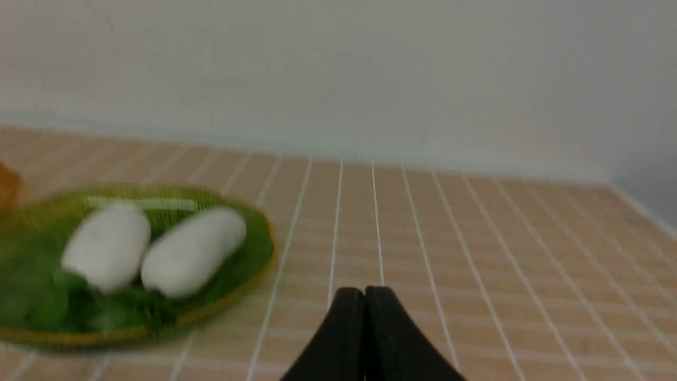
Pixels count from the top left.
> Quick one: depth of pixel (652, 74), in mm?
578 millimeters.
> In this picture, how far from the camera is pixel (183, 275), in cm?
30.3 centimeters.
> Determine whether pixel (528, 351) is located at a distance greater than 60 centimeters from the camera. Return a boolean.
False
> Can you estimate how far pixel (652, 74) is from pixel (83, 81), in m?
0.710 meters.
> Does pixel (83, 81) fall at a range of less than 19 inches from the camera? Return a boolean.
False
